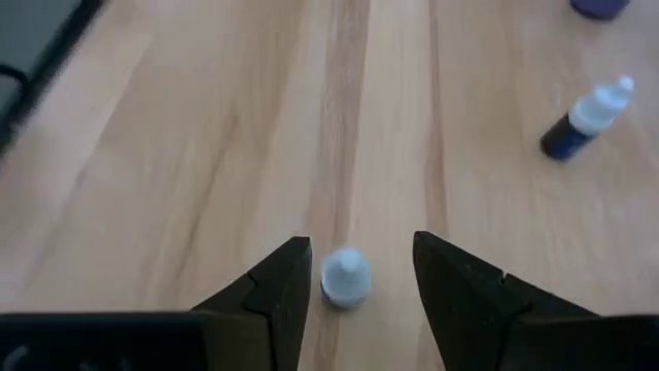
For a straight-on approach to the tiny white-capped bottle @ (345, 277), what lateral and vertical repositioning does the gripper need first, in inches?
0.2 inches to the left, 0.5 inches down.
